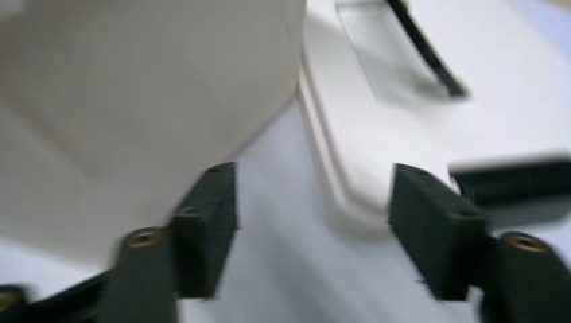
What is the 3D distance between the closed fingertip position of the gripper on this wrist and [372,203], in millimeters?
40

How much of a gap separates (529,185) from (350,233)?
0.288 ft

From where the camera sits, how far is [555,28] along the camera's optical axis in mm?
241

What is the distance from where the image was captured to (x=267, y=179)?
165mm

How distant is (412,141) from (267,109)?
0.271ft

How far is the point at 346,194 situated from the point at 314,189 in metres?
0.027

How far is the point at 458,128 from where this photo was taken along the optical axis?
6.21 inches

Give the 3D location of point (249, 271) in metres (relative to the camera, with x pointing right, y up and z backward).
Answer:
(-0.016, -0.052, -0.140)

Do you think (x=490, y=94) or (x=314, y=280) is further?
(x=490, y=94)

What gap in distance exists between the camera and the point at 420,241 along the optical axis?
80 mm

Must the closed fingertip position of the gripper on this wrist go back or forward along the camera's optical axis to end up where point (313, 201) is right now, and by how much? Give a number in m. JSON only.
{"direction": "forward", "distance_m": 0.046}

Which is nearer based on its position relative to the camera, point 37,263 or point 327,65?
point 37,263

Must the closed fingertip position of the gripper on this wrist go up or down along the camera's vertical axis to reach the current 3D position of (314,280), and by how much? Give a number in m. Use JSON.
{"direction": "down", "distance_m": 0.048}

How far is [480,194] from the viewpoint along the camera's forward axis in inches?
5.34

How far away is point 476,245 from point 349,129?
94mm

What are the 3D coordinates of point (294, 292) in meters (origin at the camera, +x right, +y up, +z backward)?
(0.005, -0.060, -0.135)

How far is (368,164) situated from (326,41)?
0.097 metres

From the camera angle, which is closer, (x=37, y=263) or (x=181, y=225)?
(x=181, y=225)

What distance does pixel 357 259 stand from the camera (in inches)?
5.64

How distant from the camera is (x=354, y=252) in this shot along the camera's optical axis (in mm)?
145

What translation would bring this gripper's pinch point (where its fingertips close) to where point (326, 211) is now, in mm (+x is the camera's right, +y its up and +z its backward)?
(13, -18, -43)

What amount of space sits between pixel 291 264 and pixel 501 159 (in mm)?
118

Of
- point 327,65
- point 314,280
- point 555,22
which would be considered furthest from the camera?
point 555,22

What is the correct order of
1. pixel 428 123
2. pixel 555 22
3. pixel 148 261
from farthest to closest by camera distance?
pixel 555 22
pixel 428 123
pixel 148 261

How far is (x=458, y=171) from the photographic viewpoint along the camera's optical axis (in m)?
0.140

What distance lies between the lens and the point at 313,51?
7.32 inches

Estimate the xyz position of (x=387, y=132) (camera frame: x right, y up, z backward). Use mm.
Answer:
(54, 16, -154)
